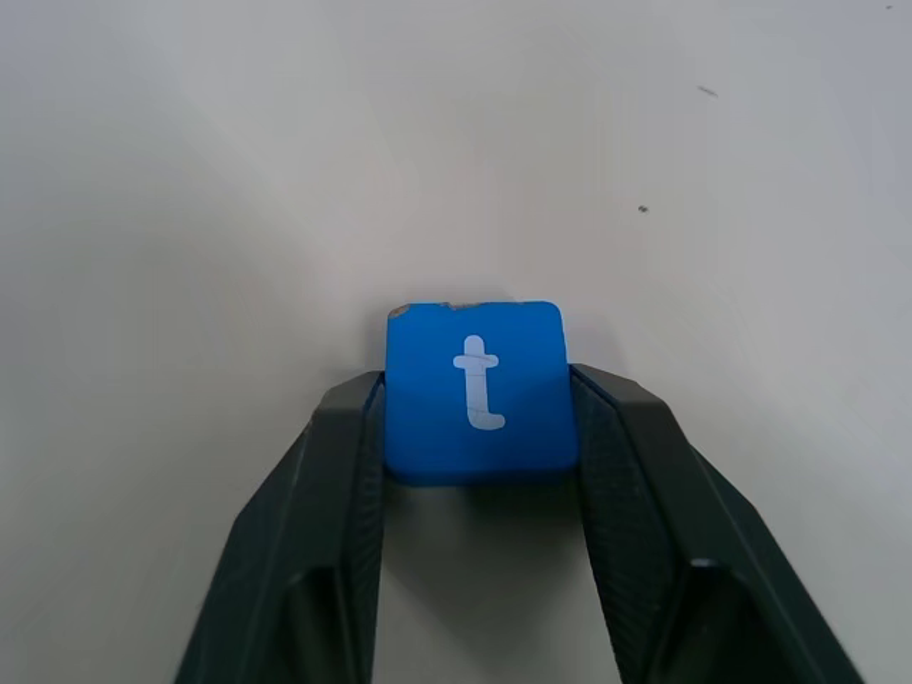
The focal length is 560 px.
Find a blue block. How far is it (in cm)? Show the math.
Pixel: (479, 402)
Edges: (479, 306), (482, 481)
Size in the image = √((482 − 479)² + (481 − 306)²) = 175 px
Real size ≈ 3.1 cm
Depth = focal length × real size ÷ size in the image = 560 × 3.1 ÷ 175 = 9.9 cm
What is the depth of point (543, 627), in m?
0.094
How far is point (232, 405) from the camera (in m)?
0.115
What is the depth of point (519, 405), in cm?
9.3
